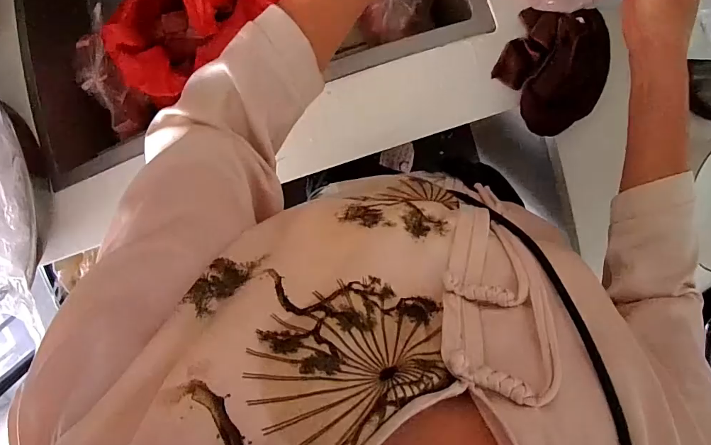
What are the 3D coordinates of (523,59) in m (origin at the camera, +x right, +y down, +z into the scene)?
(0.204, -0.195, 0.471)

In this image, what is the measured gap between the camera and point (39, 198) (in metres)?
0.524

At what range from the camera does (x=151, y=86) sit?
0.539m

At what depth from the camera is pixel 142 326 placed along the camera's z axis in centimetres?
16.9

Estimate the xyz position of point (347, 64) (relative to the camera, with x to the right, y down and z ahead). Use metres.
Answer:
(-0.011, -0.188, 0.498)

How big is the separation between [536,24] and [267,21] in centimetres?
34.6

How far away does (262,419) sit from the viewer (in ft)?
0.513

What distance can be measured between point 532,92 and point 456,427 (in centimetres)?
40.7

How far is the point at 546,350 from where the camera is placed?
0.198 meters

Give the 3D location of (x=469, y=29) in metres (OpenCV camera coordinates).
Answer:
(0.138, -0.235, 0.481)

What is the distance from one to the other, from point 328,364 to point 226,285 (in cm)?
6.7

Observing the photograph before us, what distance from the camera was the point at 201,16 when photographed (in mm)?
516

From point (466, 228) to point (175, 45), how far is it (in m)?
0.646

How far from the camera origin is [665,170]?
0.282m

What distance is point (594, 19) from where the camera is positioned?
423 mm

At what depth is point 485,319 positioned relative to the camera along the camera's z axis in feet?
0.737
